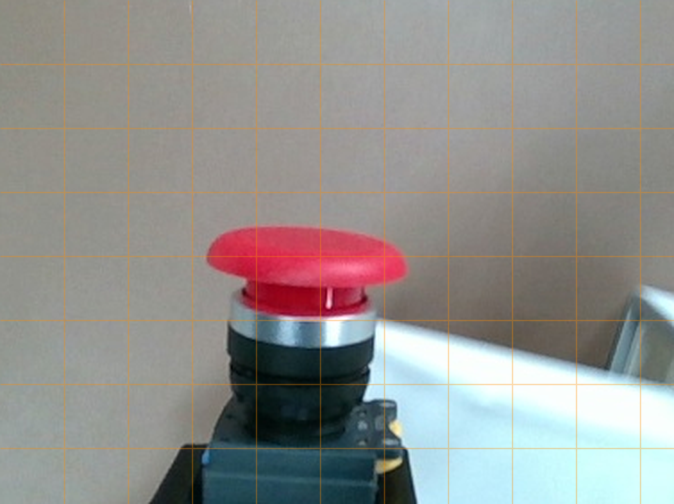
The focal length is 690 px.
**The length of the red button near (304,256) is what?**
3.6 cm.

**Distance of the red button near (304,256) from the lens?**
13.1 cm.

